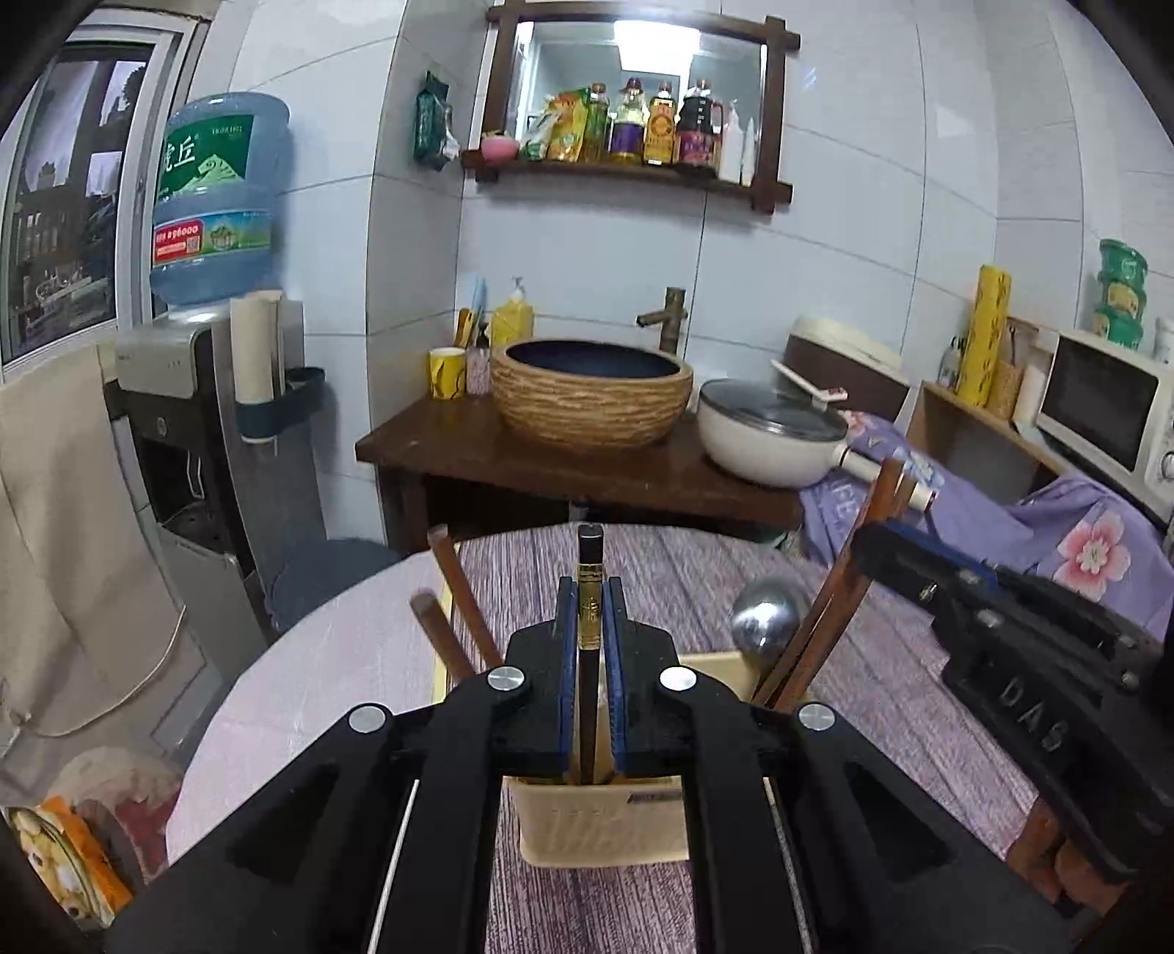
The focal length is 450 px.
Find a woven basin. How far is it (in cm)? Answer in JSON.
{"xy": [569, 392], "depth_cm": 69.2}
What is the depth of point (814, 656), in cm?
18.3
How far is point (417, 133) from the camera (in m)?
0.642
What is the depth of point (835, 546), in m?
0.672
